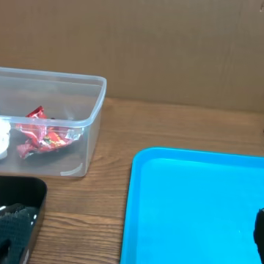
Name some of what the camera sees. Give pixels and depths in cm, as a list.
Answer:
- cardboard wall (164,44): 54.8 cm

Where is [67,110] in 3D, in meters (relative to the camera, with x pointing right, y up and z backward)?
(-0.122, 0.041, -0.462)

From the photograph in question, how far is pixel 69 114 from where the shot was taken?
46.5cm

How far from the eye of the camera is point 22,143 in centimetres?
31.6

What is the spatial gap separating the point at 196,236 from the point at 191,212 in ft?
0.113

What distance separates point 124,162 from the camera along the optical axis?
0.391 m

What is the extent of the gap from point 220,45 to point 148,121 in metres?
0.246

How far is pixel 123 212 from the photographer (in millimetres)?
302

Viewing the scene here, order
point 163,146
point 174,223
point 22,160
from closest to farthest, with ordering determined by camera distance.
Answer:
point 174,223 → point 22,160 → point 163,146

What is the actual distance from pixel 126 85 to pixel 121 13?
0.165 m

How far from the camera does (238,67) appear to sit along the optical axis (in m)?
0.563

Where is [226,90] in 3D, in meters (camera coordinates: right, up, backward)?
(0.241, 0.105, -0.593)

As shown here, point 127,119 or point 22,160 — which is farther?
point 127,119

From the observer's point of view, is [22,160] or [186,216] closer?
[186,216]

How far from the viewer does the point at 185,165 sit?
388 mm

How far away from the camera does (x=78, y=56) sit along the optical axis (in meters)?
0.575

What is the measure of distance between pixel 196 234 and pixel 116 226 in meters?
0.095

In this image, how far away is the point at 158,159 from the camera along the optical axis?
1.296 feet
